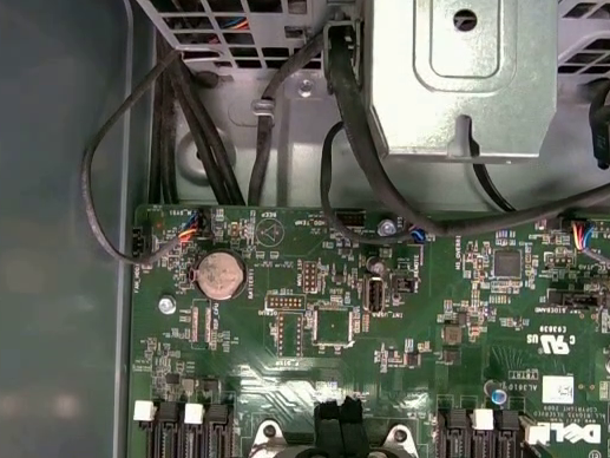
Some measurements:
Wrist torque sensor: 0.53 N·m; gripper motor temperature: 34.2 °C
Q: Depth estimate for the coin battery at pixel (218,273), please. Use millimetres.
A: Approx. 197mm.
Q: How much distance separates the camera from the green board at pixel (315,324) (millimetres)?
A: Approx. 202mm.
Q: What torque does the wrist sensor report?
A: The wrist sensor reports a torque of 0.53 N·m.
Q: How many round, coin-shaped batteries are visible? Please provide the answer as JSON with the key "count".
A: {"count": 1}
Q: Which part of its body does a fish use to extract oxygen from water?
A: Its gills.
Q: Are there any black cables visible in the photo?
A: Yes, there are.
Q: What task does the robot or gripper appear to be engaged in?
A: It appears to be working on or inspecting the inside of an opened computer.
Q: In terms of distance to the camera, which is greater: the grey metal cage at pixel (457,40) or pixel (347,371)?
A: Pixel (347,371).
